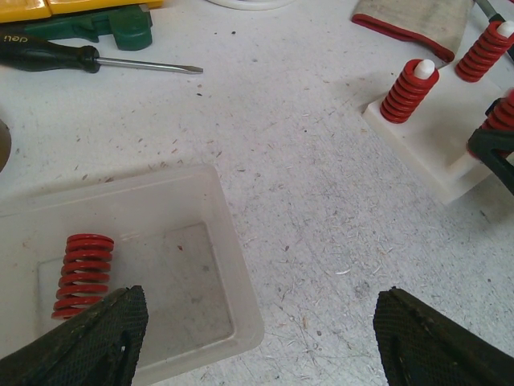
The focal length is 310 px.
[request] Figure out the three-component gripper-frame offset to the large red spring located at (491, 44). Report lengths in millimetres.
[reply] The move is 223 millimeters right, 75 millimeters up and 271 millimeters forward.
[request] Is the black-handled screwdriver located at (24, 52) positioned less than 560 millimeters from the arm's fingertips?
[reply] yes
[request] What lateral offset do the fingertips have to make up to be aligned with the white tray located at (166, 220)? Report lengths in millimetres.
[reply] 78 millimeters left, more or less.
[request] Along the approach vector, what's the offset from the TCP to the white tray located at (166, 220)? Report lengths in millimetres.
[reply] Approximately 142 millimeters.
